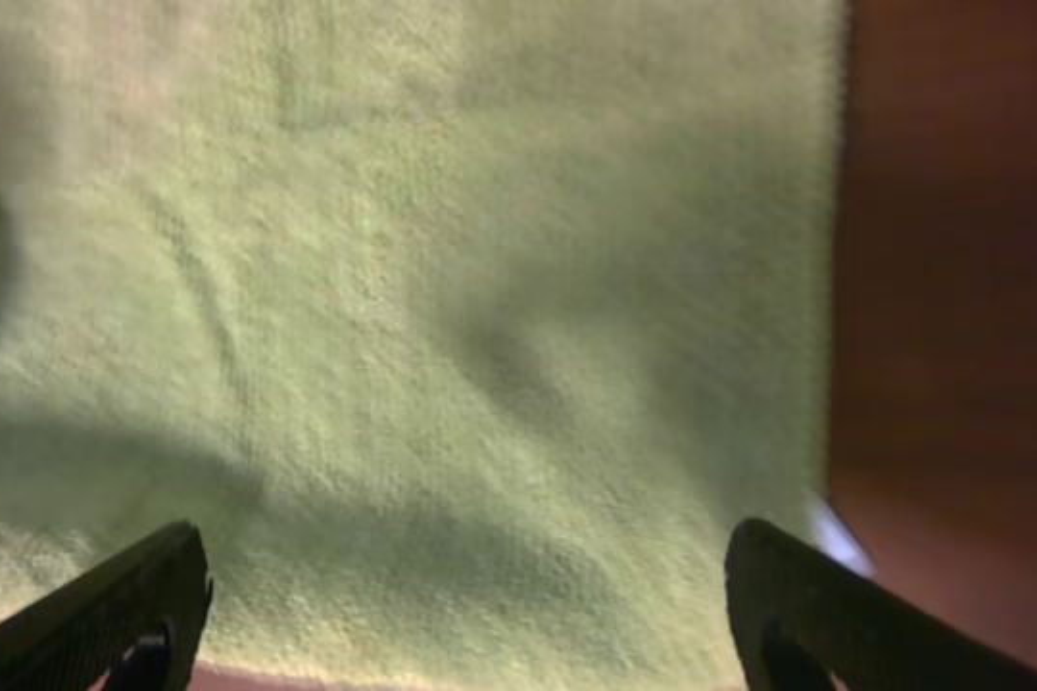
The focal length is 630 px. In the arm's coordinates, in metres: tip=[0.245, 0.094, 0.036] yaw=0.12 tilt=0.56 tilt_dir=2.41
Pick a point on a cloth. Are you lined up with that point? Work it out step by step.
Cloth: at (361, 296)
Going straight down, the gripper lands at: (536, 500)
Error right in the image ≈ -0.043 m
Error up in the image ≈ 0.045 m
Image right, in the arm's axes = (cos(yaw), sin(yaw)) = (cos(0.12), sin(0.12)) = (0.993, 0.120)
Image up, in the arm's axes = (-sin(yaw), cos(yaw)) = (-0.120, 0.993)
Move = error right × image right + error up × image up = -0.043 × (0.993, 0.120) + 0.045 × (-0.120, 0.993) = (-0.048, 0.040) m
New position = tip + move = (0.245, 0.094) + (-0.048, 0.040) = (0.197, 0.134) m
Length of the move = √((-0.048)² + 0.040²) = 0.062 m
Lined up (within 0.02 m)? 0.062 ≥ 0.02, so no
